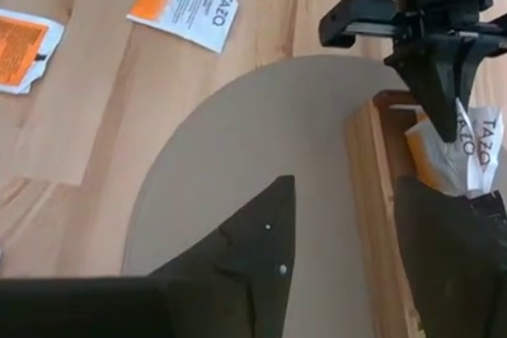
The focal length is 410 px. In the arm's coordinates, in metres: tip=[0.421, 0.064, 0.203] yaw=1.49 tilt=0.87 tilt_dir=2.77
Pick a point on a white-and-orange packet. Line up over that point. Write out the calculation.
White-and-orange packet: at (468, 146)
Where the gripper would land: (232, 276)
Offset right in the image ≈ 0.152 m
Offset up in the image ≈ 0.087 m
Image right, in the arm's axes = (cos(yaw), sin(yaw)) = (cos(1.49), sin(1.49)) = (0.081, 0.997)
Image up, in the arm's axes = (-sin(yaw), cos(yaw)) = (-0.997, 0.081)
Move = offset right * image right + offset up * image up = 0.152 * (0.081, 0.997) + 0.087 * (-0.997, 0.081) = (-0.074, 0.159) m
Target = tip + move = (0.421, 0.064) + (-0.074, 0.159) = (0.347, 0.223) m
Distance to move = sqrt((-0.074)^2 + 0.159^2) = 0.175 m
Lined up before the move (within 0.02 m)? 0.175 >= 0.02, so no
